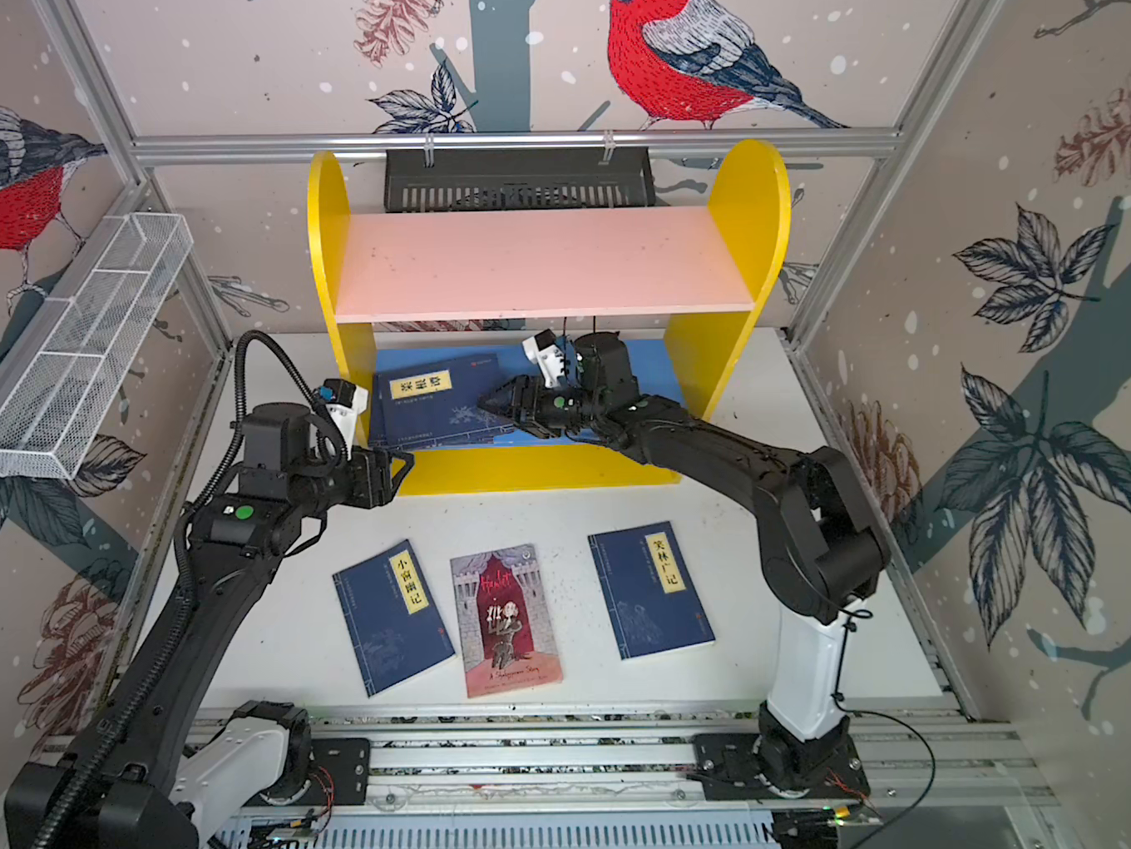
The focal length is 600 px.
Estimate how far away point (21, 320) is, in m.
0.747
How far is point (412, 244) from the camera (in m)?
0.774
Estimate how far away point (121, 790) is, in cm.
38.1
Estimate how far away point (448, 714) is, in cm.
81.0
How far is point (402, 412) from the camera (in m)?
0.901
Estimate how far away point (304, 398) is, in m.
0.675
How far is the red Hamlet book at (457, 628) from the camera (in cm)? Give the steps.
Opposite edges: (448, 558), (466, 697)
Real span ≈ 19.4 cm
Apparent span = √((466 - 448)² + (697 - 558)²) = 140 px
Distance = focal length · real span / apparent span = 600 · 19.4 / 140 = 83.1 cm
